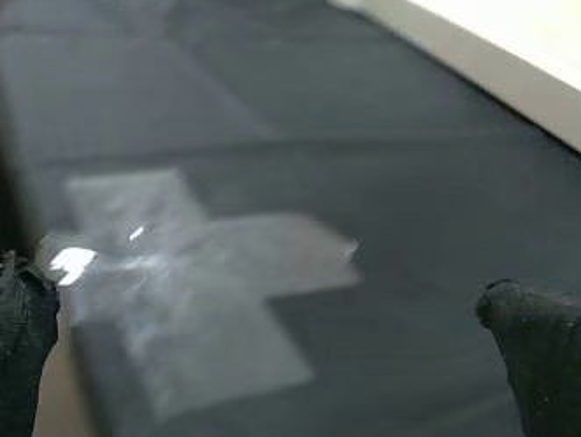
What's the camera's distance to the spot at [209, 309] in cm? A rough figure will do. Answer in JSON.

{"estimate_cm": 27}

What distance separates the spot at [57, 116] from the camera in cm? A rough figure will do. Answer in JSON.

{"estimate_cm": 39}

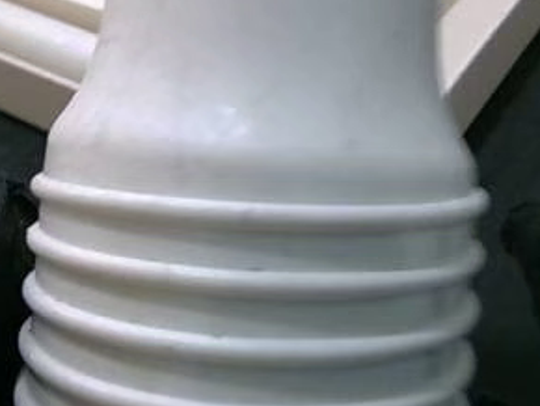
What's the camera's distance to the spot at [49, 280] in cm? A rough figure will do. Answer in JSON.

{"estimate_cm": 7}

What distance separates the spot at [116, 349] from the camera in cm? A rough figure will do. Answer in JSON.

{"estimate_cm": 7}

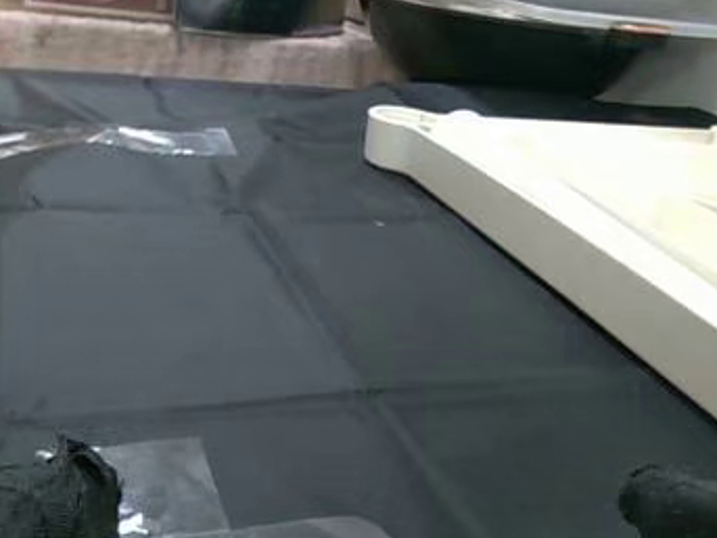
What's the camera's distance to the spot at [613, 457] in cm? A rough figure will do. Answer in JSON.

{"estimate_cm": 33}

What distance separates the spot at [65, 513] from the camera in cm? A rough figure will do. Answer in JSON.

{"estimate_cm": 8}

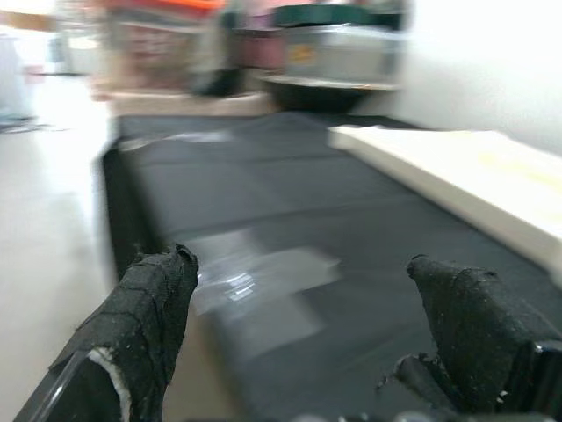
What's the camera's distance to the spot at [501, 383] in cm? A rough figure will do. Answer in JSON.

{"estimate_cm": 7}

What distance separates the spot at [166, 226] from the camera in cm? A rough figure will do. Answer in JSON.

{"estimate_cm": 37}

